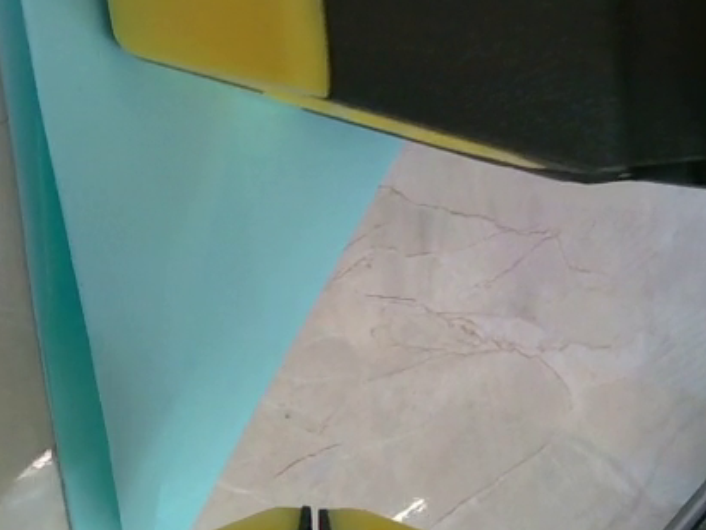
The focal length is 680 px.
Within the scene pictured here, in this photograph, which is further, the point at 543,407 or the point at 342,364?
the point at 543,407

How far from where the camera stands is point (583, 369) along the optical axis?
9.31 inches

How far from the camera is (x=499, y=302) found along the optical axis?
19.1cm

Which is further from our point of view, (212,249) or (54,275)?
(212,249)

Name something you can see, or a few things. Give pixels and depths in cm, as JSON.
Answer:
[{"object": "paper", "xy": [184, 252], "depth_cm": 11.5}]

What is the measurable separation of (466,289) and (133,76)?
10.4 centimetres

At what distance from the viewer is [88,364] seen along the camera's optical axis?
0.344 ft

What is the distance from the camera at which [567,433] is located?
23.4 centimetres

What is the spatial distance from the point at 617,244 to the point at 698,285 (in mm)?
93

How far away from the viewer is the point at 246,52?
78 millimetres

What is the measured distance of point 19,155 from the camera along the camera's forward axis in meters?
0.093

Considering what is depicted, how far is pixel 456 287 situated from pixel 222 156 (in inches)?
3.12

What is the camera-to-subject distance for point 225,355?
125mm

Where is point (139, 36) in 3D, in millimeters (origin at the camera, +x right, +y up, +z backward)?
(-29, 31, -91)

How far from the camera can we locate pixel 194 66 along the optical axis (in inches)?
3.37

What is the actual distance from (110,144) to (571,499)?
0.210 meters

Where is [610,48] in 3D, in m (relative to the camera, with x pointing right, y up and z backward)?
(0.027, 0.023, -0.074)

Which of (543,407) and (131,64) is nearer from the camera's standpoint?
(131,64)
